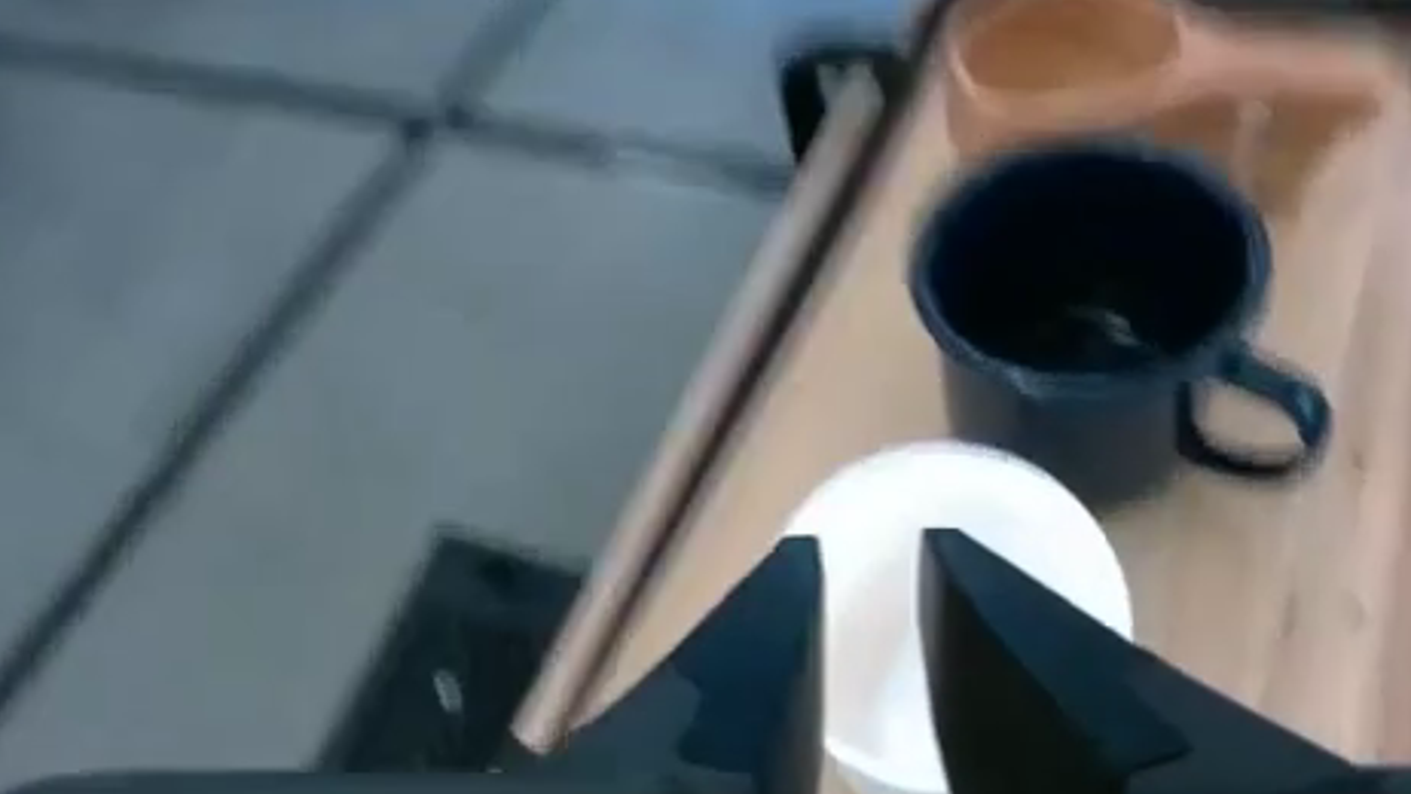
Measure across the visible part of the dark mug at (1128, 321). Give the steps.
True span: about 9.4 cm
Edges: (944, 379), (1268, 278)
Span in the image = sqrt((1268 - 944)^2 + (379 - 278)^2) = 339 px
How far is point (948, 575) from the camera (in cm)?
9.3
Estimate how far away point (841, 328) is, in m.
0.567
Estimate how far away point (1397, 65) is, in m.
0.611
